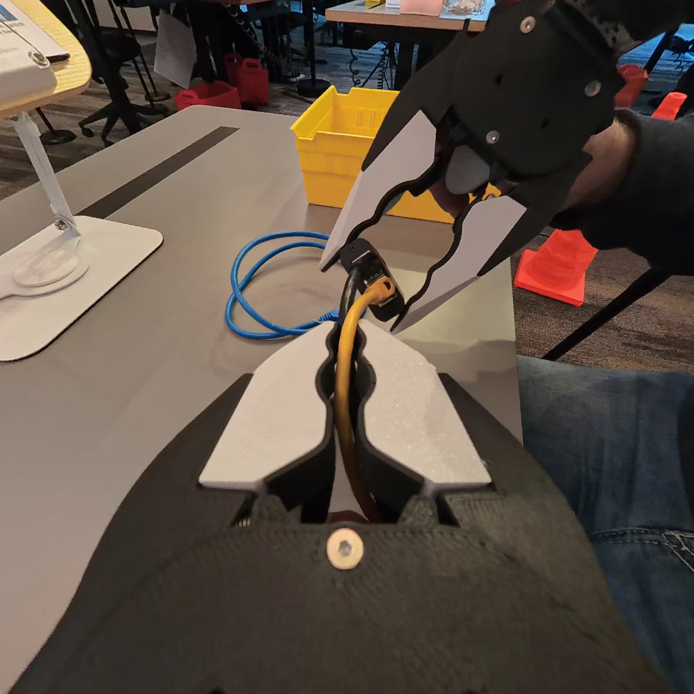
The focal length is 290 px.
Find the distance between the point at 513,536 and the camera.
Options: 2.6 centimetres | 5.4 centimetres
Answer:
5.4 centimetres
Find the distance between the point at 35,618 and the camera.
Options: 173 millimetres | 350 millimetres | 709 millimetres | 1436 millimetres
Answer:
173 millimetres
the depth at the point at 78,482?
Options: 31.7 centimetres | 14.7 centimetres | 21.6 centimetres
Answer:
21.6 centimetres
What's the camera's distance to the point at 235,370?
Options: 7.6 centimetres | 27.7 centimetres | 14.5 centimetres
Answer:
27.7 centimetres
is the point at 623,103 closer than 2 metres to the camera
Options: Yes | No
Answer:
No
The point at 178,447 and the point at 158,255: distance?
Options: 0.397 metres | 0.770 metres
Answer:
0.397 metres
